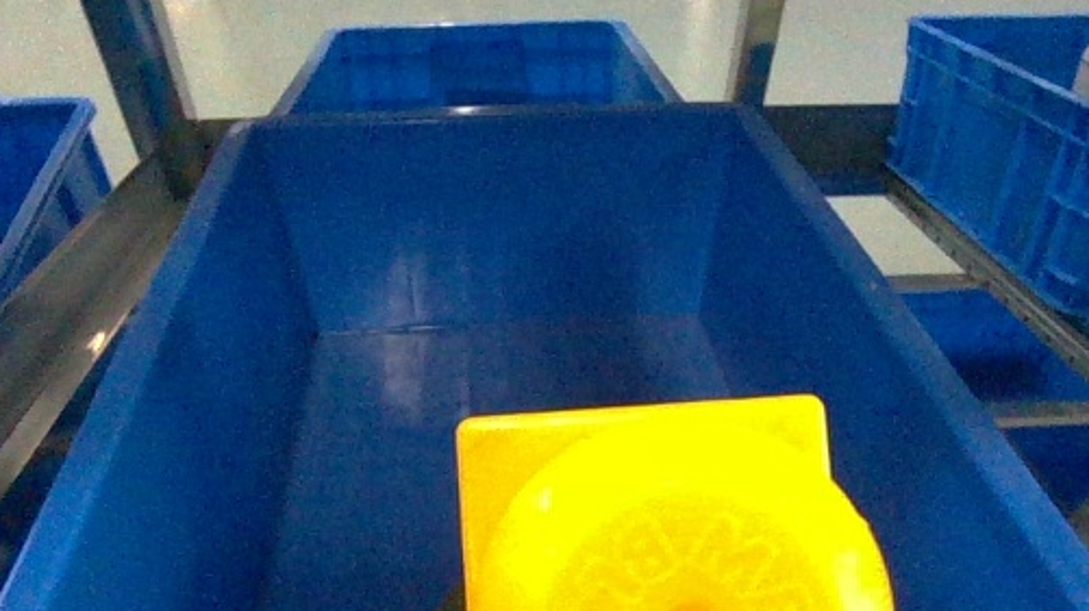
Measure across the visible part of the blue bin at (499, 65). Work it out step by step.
Real size ≈ 33.0 cm
Edge pixels: (304, 71), (651, 61)
Apparent size = √((651 - 304)² + (71 - 61)²) = 347 px
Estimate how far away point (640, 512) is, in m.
0.063
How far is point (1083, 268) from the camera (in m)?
0.703
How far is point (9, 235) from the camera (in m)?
0.883
